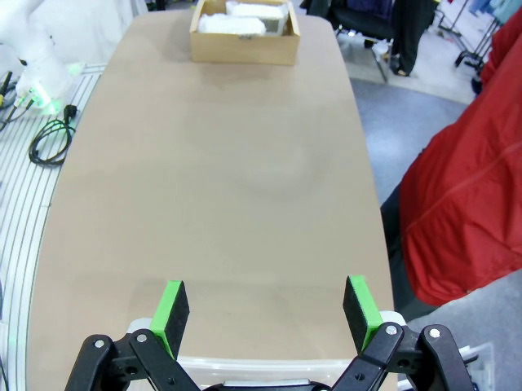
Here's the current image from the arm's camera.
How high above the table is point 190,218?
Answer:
0.000 m.
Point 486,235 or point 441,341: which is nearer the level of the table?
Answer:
Point 486,235.
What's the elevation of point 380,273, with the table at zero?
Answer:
0.000 m.
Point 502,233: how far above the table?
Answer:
0.124 m.
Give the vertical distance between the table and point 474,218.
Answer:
0.090 m.
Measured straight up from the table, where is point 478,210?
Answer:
0.102 m.
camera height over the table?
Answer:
0.437 m.
